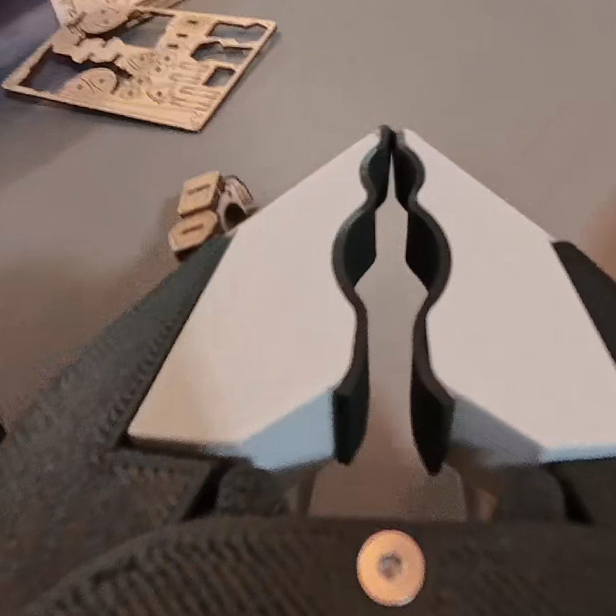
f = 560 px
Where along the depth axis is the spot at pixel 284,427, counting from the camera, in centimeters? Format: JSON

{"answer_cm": 7.2}

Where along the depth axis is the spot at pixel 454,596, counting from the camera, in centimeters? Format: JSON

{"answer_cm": 5.4}

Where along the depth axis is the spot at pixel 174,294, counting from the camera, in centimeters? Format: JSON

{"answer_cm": 8.9}

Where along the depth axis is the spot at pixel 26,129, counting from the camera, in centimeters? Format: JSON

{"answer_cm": 36.4}

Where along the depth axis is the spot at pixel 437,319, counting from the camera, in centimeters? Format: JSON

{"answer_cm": 8.0}

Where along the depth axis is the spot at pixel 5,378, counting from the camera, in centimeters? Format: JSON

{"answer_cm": 26.4}

